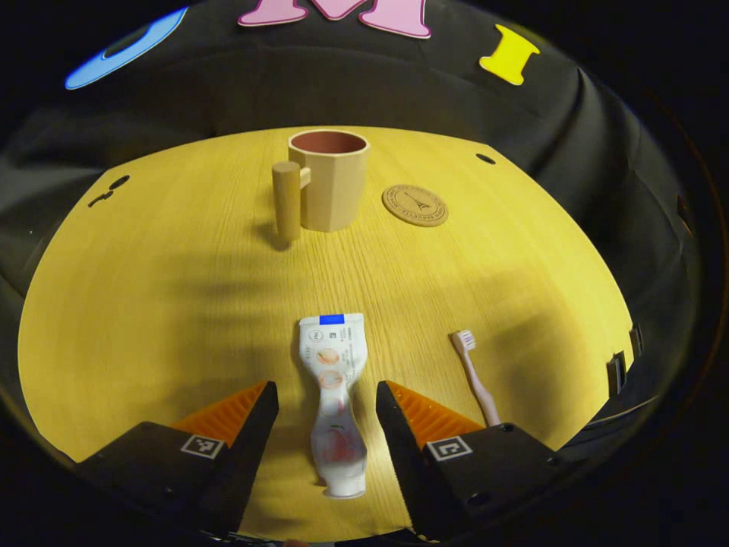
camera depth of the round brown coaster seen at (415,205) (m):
0.312
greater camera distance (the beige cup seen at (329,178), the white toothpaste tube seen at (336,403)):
beige cup
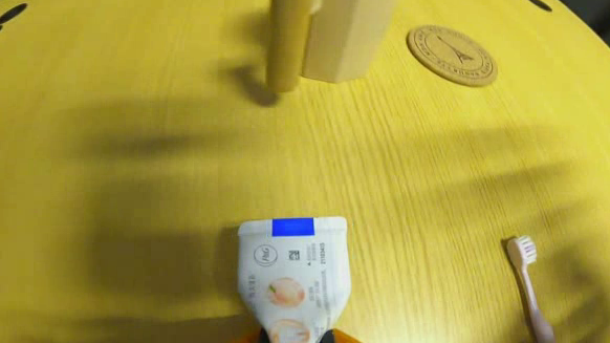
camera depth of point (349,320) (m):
0.159
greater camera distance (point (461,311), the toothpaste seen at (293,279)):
point (461,311)
